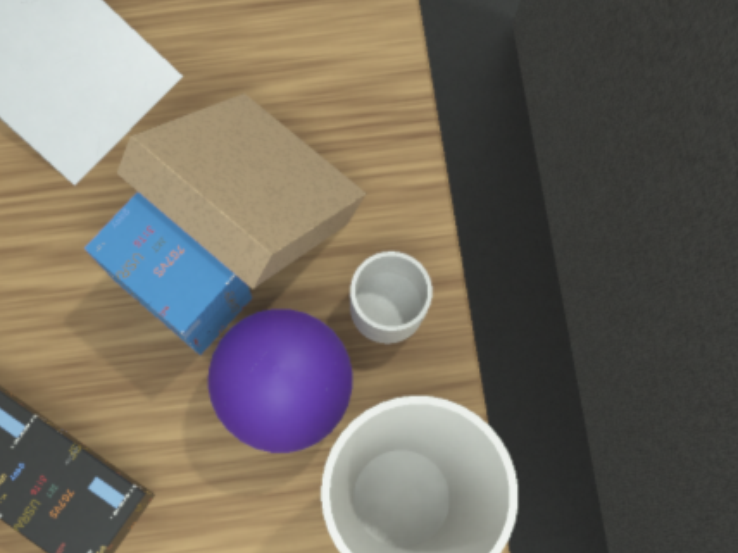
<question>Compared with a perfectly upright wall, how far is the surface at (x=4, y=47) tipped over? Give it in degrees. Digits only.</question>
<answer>78</answer>
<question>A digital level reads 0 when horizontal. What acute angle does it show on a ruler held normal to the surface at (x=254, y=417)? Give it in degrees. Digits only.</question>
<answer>47</answer>
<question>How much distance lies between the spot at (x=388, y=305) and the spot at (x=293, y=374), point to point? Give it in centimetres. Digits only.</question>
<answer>9</answer>
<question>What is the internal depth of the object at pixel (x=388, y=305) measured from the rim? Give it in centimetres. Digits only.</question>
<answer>3</answer>
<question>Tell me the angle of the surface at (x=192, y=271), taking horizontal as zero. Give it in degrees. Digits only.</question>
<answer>0</answer>
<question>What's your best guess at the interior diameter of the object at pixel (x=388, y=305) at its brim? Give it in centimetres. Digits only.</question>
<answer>3</answer>
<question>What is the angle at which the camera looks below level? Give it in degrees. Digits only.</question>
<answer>74</answer>
